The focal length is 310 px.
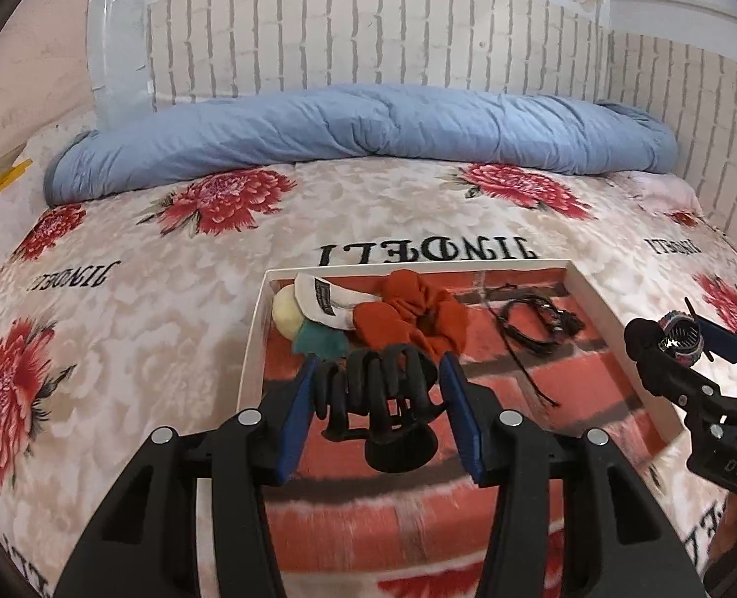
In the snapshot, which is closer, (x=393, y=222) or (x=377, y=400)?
(x=377, y=400)

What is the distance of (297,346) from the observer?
212mm

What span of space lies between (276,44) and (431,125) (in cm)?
63.7

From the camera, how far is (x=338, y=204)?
44.1 cm

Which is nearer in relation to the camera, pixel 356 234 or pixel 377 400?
pixel 377 400

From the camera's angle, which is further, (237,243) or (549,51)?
(549,51)

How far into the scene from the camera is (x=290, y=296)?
23.1 centimetres

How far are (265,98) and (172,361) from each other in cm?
65.3

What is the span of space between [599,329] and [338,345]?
26.4 cm

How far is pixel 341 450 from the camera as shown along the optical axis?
0.181 meters

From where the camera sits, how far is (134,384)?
0.203 m

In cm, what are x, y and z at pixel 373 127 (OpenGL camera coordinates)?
(0.9, 35.3, -56.3)

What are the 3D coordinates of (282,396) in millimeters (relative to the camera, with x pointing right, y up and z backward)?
(-26, -29, -86)

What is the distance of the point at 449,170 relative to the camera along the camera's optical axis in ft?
1.888

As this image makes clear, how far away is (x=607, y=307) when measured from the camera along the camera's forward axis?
9.52 inches

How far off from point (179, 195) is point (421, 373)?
1.980 feet

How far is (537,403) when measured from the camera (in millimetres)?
203

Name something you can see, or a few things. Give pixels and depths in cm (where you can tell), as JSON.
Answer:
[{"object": "rolled blue duvet", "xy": [360, 123], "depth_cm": 55.6}, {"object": "floral blanket", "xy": [132, 316], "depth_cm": 26.1}, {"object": "white tray", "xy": [253, 336], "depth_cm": 21.3}, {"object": "brick-pattern wall", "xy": [379, 34], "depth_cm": 71.5}, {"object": "orange scrunchie", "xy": [414, 316]}]
